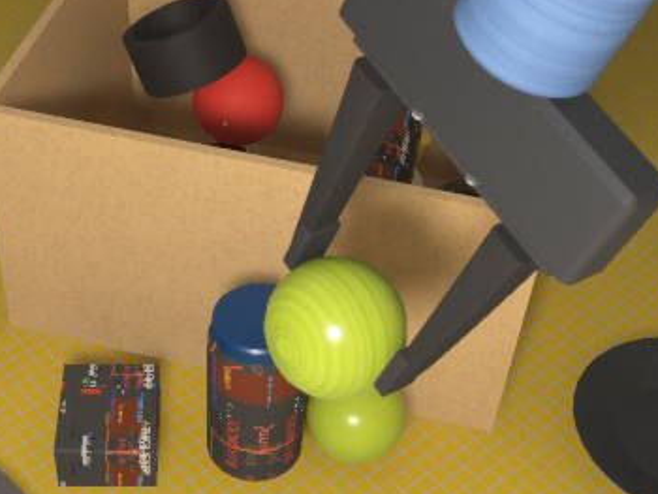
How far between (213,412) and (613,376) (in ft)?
1.097

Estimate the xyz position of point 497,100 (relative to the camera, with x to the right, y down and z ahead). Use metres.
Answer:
(0.058, -0.051, 0.422)

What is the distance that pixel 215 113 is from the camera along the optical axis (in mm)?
1015

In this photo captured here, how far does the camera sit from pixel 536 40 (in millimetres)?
388

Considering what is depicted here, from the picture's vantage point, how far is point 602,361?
3.178 feet

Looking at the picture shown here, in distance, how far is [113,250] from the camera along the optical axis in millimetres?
888

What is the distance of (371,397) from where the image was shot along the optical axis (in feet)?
2.822

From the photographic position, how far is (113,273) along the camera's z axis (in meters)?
0.904

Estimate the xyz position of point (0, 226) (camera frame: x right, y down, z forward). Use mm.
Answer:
(-249, -16, 897)

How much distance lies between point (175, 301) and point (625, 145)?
55.2cm

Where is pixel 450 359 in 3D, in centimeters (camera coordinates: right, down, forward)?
(9.0, 8.4, 88.7)

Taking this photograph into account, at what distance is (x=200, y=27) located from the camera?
3.191 ft

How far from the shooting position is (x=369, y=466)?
897 millimetres

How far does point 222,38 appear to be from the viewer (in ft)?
3.246
